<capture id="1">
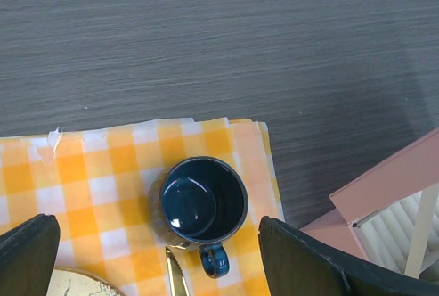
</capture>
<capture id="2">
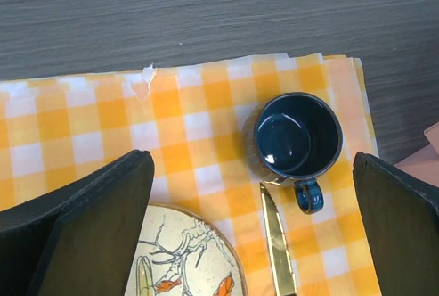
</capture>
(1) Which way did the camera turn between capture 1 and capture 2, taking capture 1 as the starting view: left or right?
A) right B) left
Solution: B) left
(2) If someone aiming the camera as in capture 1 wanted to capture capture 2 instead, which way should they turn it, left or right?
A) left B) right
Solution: A) left
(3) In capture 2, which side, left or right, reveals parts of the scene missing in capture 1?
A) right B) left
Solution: B) left
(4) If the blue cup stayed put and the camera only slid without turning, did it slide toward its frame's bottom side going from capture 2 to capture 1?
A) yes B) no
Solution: B) no
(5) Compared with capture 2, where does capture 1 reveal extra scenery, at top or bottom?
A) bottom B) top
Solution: B) top
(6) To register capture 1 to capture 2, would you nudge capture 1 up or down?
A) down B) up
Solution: B) up
